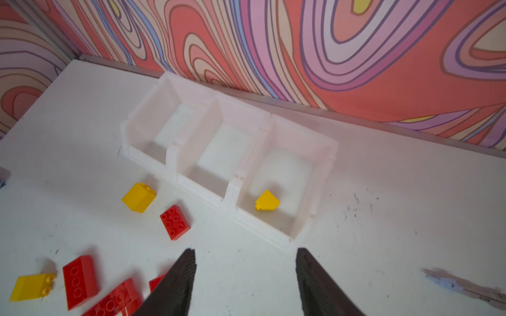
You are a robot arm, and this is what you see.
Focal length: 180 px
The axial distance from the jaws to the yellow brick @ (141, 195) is 19.8 cm.
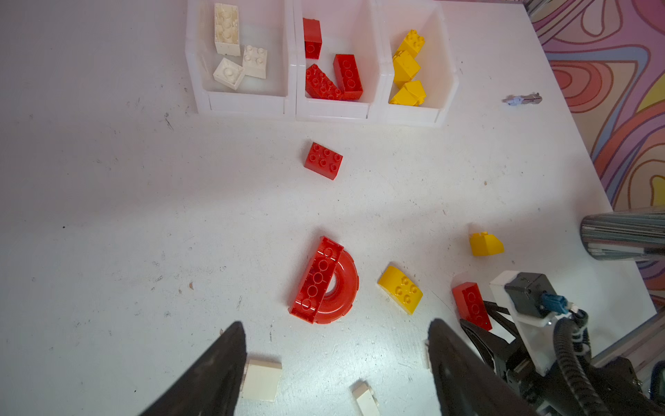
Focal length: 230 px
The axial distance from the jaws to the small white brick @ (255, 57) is 32.7 cm.
